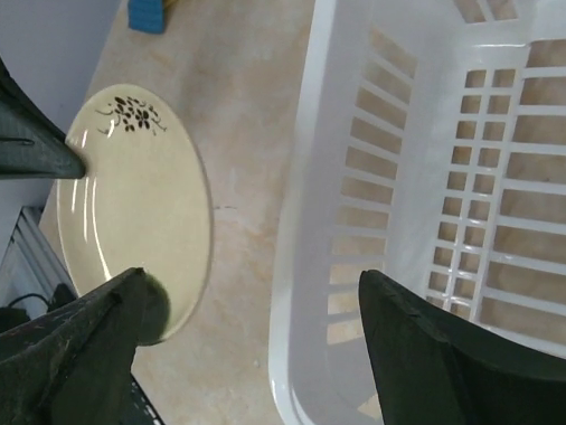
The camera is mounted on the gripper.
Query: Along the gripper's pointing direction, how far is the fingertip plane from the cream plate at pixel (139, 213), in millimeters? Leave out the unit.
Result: 86
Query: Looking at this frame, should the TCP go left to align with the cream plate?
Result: yes
